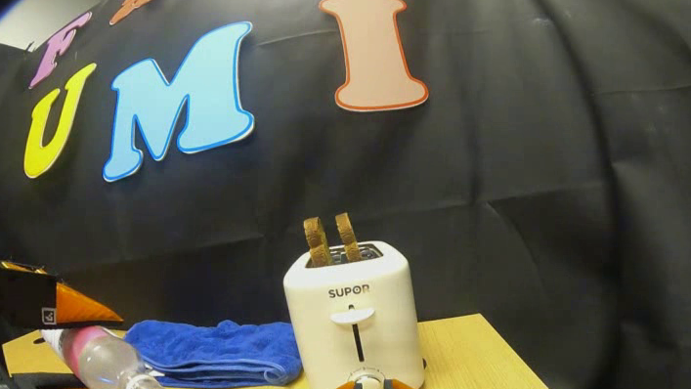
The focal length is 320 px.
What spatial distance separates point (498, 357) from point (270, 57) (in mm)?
640

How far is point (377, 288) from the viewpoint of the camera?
0.254m

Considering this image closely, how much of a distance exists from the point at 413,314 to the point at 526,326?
0.295 metres

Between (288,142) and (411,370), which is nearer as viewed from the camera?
(411,370)

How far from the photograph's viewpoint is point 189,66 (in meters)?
0.520

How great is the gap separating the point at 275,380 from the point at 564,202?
48.3 cm

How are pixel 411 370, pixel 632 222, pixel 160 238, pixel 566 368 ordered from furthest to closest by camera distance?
pixel 160 238 > pixel 566 368 > pixel 632 222 > pixel 411 370

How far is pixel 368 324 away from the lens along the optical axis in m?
0.249

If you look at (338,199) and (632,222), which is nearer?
(632,222)

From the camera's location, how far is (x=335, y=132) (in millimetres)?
505

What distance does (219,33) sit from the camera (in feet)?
1.741

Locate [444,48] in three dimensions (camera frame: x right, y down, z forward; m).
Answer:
(0.178, -0.327, 0.521)

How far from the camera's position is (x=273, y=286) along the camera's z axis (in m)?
0.486

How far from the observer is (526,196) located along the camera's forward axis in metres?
0.431

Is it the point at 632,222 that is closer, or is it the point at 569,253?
the point at 632,222

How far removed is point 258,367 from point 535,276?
0.435 m

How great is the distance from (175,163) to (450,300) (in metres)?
0.550

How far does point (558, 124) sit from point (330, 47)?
41.3 centimetres

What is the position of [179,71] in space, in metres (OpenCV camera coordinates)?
(-0.330, -0.293, 0.520)

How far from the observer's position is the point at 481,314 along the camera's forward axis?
0.450 m

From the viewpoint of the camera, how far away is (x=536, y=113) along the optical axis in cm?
43.1

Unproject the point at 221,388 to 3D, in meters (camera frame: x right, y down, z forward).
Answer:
(-0.166, 0.267, 0.301)

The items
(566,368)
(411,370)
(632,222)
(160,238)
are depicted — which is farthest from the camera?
(160,238)
